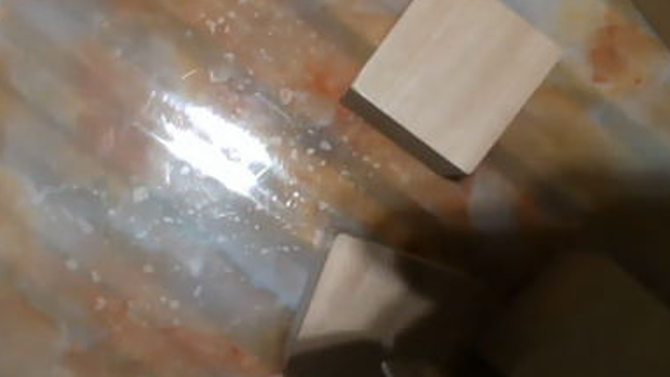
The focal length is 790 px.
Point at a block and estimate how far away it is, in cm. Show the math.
Location: (456, 70)
Edge pixels: (391, 30), (511, 120)
Apparent size = √((511 − 391)² + (120 − 30)²) = 150 px
True size ≈ 5.8 cm
Distance = focal length × true size ÷ apparent size = 790 × 5.8 ÷ 150 = 30.5 cm
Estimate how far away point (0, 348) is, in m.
0.366
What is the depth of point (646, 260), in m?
0.365
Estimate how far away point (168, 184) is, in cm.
36.5
